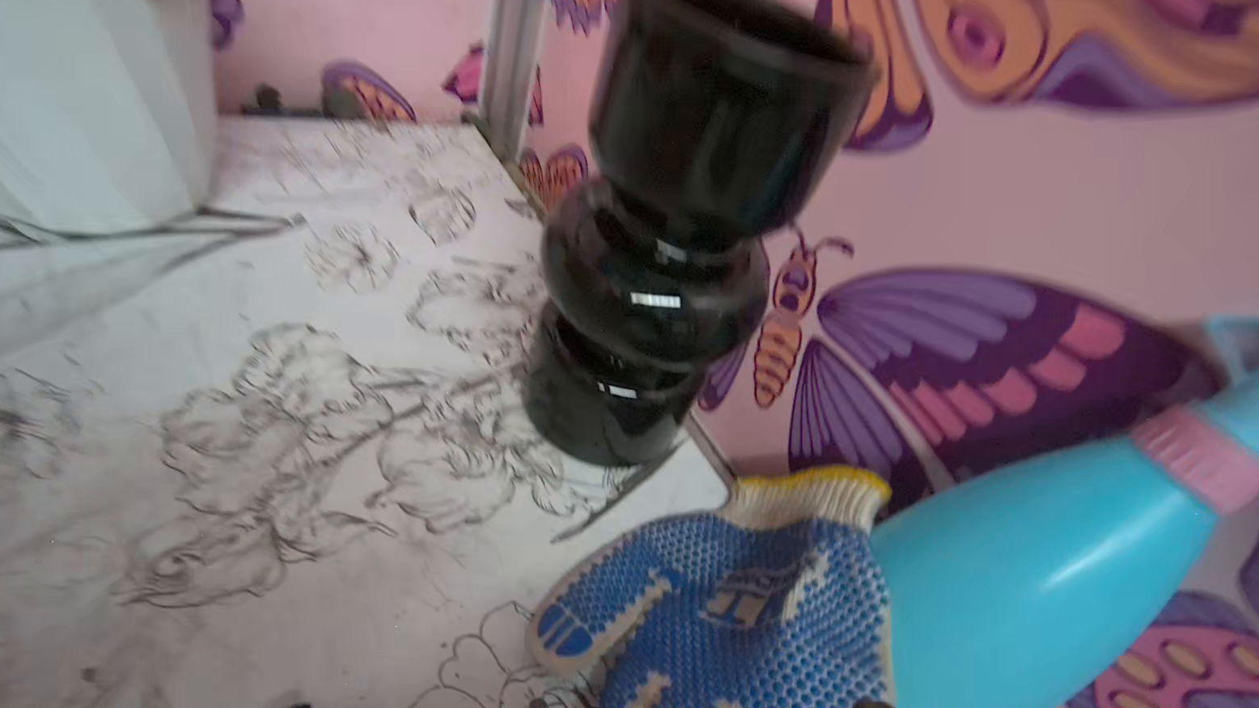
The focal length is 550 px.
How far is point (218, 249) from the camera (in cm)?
30.2
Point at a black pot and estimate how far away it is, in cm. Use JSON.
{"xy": [733, 94], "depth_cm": 16.1}
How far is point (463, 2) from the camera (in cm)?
44.0
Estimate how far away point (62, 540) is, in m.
0.195
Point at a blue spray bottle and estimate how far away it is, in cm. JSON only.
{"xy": [1040, 562], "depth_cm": 17.8}
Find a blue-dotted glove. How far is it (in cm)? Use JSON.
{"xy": [733, 606], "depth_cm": 22.1}
